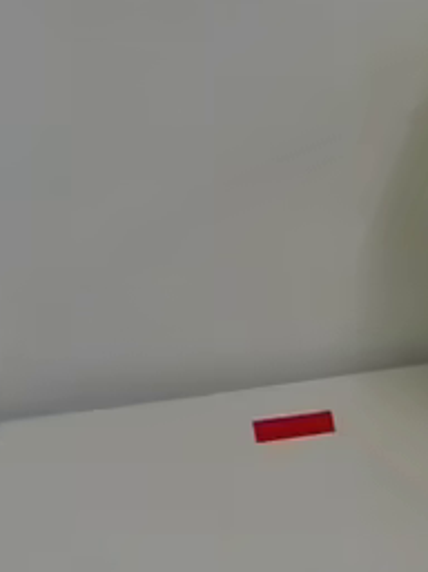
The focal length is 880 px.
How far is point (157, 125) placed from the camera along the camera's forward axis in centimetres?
47.3

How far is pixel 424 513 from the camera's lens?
1.469ft

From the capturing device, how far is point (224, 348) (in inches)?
21.41

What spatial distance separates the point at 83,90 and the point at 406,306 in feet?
0.752

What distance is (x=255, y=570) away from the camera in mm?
437

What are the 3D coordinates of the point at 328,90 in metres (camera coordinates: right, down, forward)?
(0.062, -0.106, 0.463)

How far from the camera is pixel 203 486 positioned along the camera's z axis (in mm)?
489

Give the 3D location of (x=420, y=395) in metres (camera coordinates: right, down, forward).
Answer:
(0.122, 0.063, 0.523)

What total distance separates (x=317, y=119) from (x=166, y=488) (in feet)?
0.696

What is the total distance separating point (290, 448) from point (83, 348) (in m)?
0.136

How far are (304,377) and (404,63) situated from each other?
0.206 metres

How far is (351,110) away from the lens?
0.469 meters

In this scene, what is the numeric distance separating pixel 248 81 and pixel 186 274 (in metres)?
0.122

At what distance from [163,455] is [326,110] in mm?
211

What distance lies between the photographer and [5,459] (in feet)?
1.741

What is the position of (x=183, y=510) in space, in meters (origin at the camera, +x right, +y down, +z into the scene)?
(-0.014, 0.112, 0.476)

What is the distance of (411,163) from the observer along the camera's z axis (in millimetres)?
485

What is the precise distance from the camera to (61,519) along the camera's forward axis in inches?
19.12
